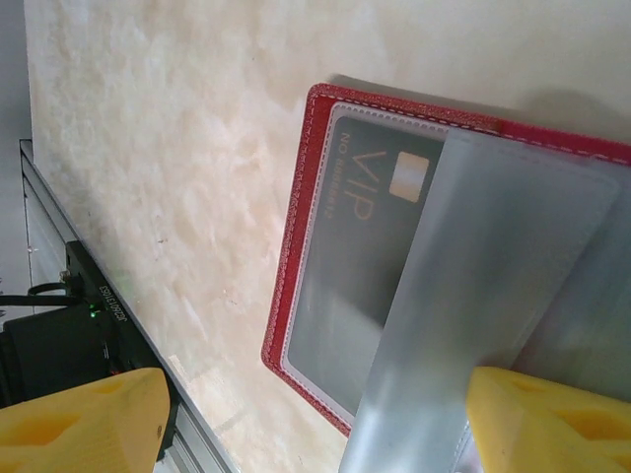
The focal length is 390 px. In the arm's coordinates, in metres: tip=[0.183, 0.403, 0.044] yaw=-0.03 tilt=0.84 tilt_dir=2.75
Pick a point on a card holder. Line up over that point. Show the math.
Card holder: pixel (293, 246)
Spot straight below the gripper: (363, 362)
Gap right in the picture ≈ -0.039 m
Gap up in the picture ≈ 0.025 m
Picture right, in the arm's axes = (cos(yaw), sin(yaw)) = (cos(-0.03), sin(-0.03)) = (1.000, -0.030)
Picture up, in the arm's axes = (-sin(yaw), cos(yaw)) = (0.030, 1.000)
Move = gap right · picture right + gap up · picture up = -0.039 · (1.000, -0.030) + 0.025 · (0.030, 1.000) = (-0.038, 0.026) m
Target = tip + move = (0.183, 0.403) + (-0.038, 0.026) = (0.145, 0.429) m
Distance to move = √((-0.038)² + 0.026²) = 0.046 m
Lined up before the move (within 0.02 m)? 0.046 ≥ 0.02, so no
